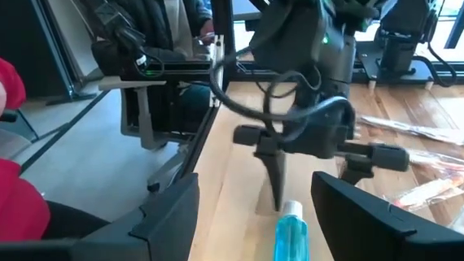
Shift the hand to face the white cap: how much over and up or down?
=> Right: 5.6 cm, down: 13.5 cm.
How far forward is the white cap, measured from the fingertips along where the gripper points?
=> Around 16.4 cm.
